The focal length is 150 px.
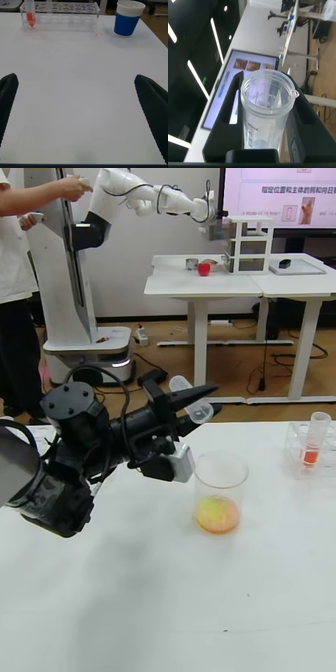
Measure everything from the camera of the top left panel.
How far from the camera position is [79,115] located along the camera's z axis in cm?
27.0

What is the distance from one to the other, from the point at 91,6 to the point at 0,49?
0.320 m

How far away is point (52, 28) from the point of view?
1.639 feet

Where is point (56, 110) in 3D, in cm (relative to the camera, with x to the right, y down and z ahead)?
(-5.0, 4.8, 27.2)

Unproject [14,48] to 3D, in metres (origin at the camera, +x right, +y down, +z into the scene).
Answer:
(-0.194, -0.100, 0.404)

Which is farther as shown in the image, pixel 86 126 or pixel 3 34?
pixel 3 34

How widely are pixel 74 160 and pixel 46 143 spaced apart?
49 mm

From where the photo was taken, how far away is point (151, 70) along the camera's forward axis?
388 millimetres

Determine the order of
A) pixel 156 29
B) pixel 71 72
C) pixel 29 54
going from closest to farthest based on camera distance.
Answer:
1. pixel 71 72
2. pixel 29 54
3. pixel 156 29

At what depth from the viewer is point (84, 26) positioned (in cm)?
50.6

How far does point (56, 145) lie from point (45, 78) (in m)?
0.155

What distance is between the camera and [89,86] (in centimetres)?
32.7

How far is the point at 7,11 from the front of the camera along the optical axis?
1.900 m

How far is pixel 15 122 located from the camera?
243 millimetres

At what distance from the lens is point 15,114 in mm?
255

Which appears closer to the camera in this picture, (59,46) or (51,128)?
(51,128)

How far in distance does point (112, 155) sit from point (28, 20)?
44.8 centimetres

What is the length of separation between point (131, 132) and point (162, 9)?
11.738 ft

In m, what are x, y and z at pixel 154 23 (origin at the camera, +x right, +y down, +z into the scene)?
(1.125, -0.972, 2.589)

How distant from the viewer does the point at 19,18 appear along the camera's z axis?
55.7 centimetres

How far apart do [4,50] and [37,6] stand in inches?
7.64

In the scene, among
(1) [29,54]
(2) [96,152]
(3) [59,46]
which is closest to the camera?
(2) [96,152]

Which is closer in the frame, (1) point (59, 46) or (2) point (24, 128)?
(2) point (24, 128)
